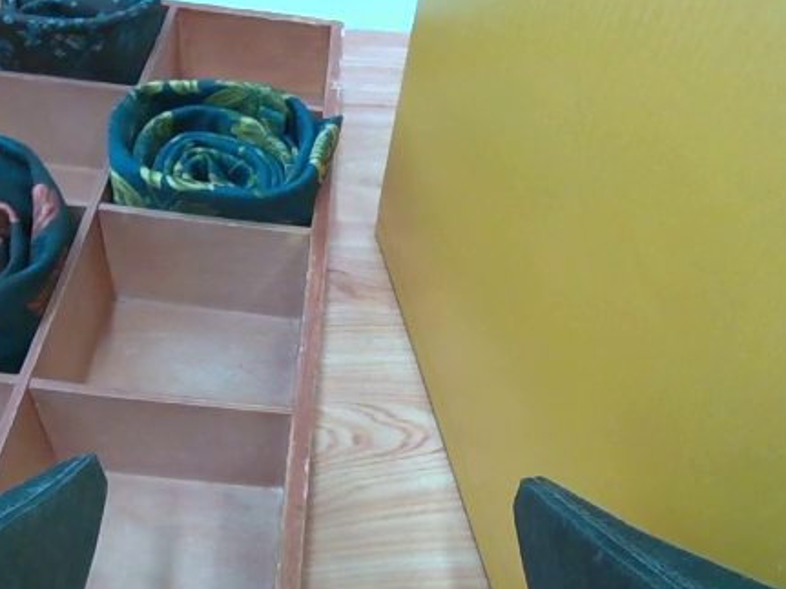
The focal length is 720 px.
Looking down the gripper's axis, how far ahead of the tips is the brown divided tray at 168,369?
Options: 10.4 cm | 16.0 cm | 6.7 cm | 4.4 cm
10.4 cm
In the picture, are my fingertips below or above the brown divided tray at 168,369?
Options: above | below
below
